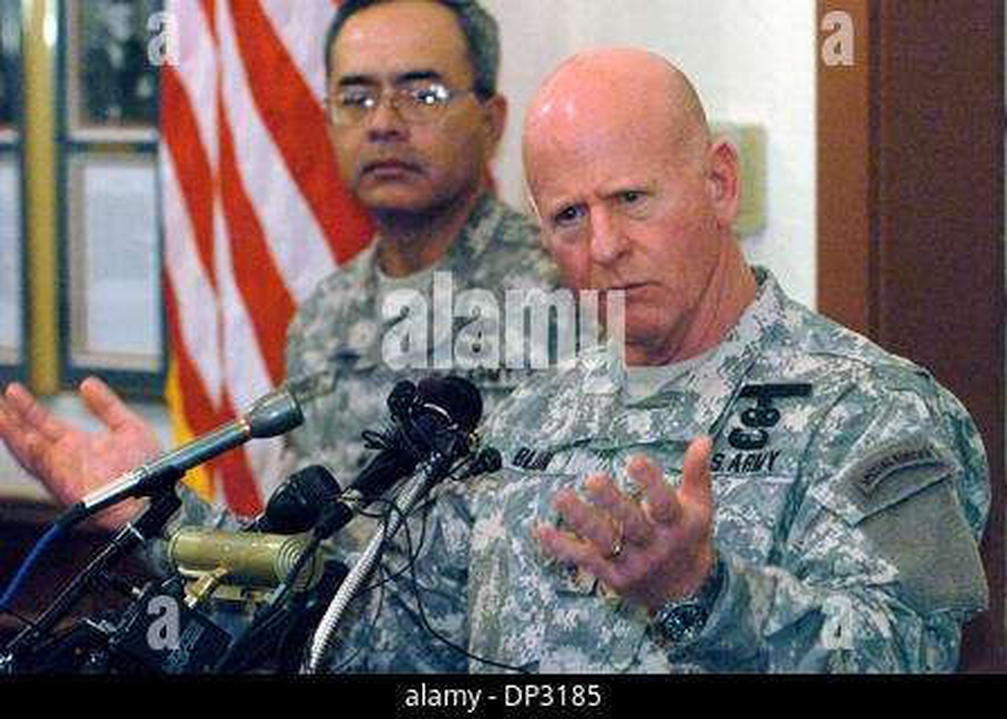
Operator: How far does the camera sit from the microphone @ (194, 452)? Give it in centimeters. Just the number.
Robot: 155.0
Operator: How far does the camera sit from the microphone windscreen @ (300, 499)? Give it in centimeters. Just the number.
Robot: 155.4
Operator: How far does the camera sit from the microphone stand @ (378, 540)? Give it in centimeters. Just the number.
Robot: 152.4
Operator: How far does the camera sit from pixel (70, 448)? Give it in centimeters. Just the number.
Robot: 184.0
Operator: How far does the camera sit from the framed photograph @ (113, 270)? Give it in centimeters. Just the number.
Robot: 299.6
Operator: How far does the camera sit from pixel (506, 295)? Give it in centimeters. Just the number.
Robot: 243.1
